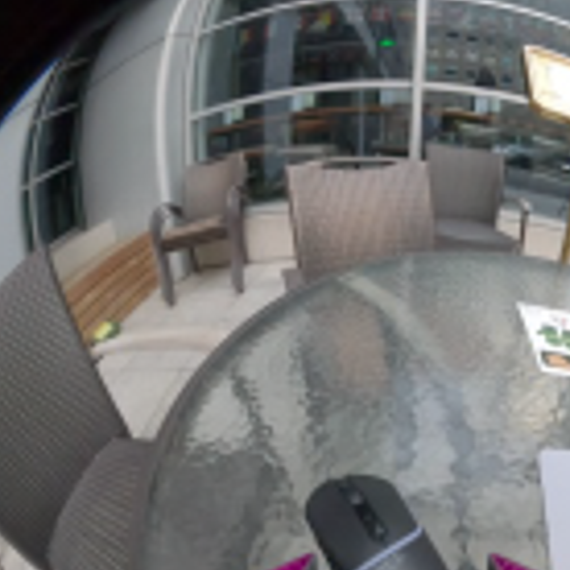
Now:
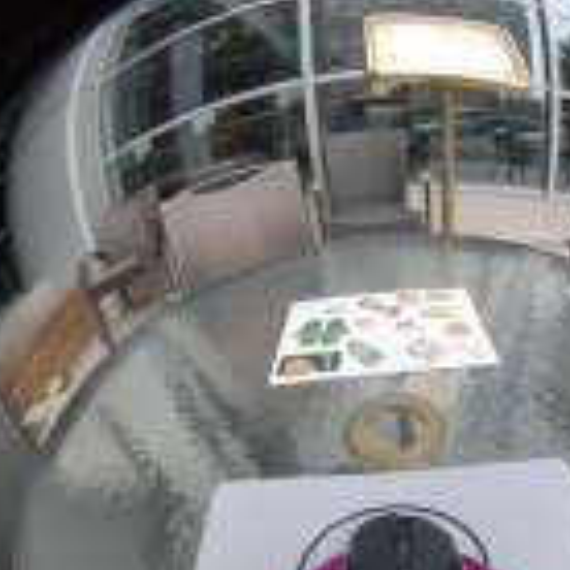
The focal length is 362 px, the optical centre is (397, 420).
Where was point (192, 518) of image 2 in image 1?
[523, 479]
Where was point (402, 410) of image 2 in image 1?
out of view
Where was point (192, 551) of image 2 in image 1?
[536, 509]
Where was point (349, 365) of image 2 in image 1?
out of view
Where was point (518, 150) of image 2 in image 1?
out of view
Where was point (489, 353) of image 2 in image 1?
out of view
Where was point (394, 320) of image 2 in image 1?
out of view
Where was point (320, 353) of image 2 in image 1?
out of view
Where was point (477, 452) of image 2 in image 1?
out of view
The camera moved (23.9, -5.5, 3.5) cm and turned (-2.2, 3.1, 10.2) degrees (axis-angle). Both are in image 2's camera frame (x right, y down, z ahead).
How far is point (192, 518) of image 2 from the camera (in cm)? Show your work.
Match in image 1: (523, 479)
Lens distortion: too large to triangulate
Estimated depth ≈ 23.1 cm
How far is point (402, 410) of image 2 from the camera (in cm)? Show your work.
Match in image 1: out of view, so can't triangulate
Estimated depth ≈ 29.1 cm
